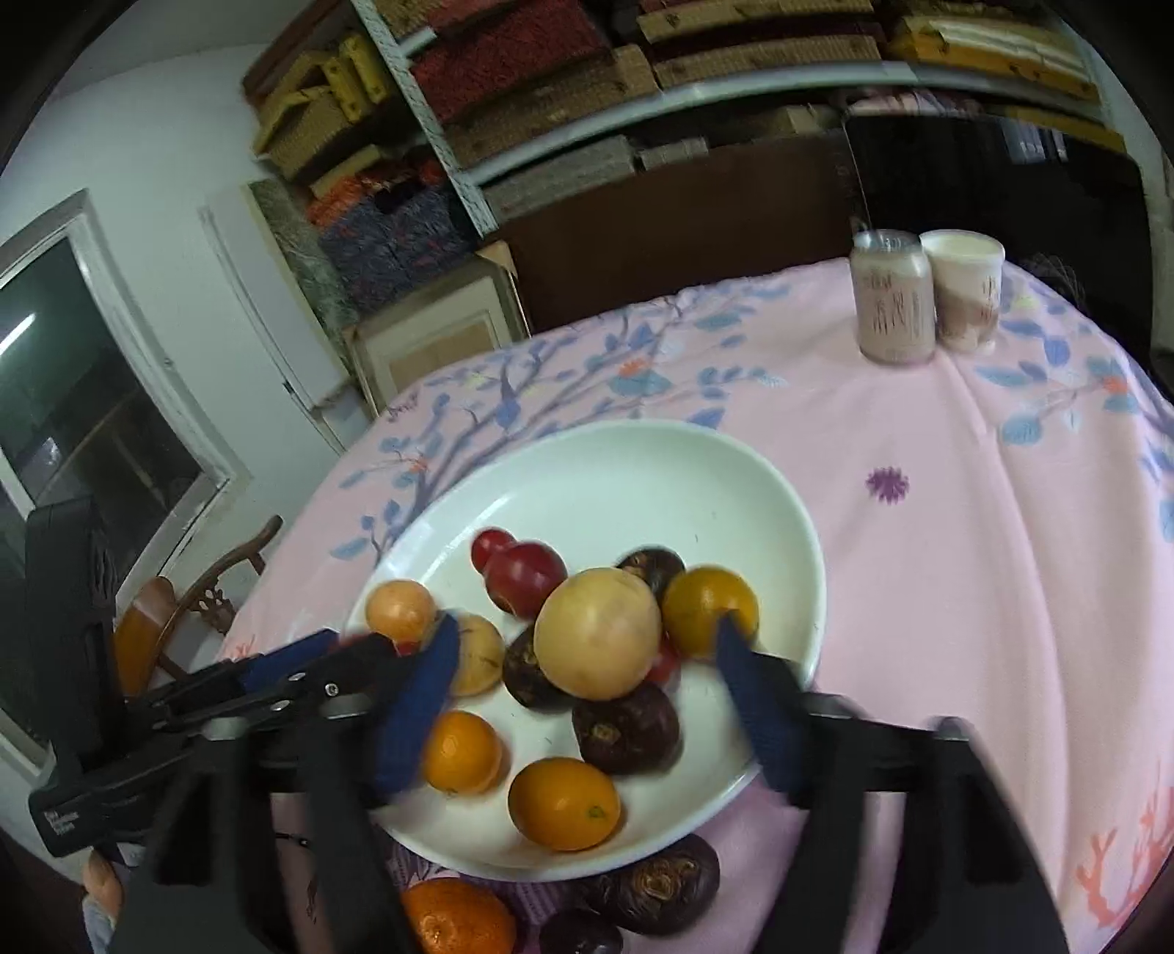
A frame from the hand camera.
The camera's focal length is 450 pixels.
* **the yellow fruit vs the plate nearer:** the yellow fruit
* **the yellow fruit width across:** 4.0 cm
